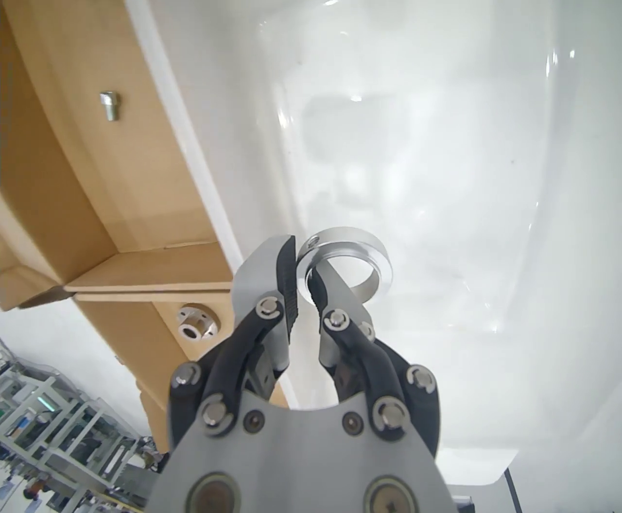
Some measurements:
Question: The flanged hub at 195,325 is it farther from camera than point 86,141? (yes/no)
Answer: Yes.

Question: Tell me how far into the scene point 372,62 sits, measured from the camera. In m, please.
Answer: It's roughly 0.135 m from the lens.

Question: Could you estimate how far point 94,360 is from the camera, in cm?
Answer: The depth is 206.4 cm.

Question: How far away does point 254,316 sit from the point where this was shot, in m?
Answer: Its depth is about 0.088 m.

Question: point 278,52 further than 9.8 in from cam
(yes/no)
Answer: No.

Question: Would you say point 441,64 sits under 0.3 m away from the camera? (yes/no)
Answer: Yes.

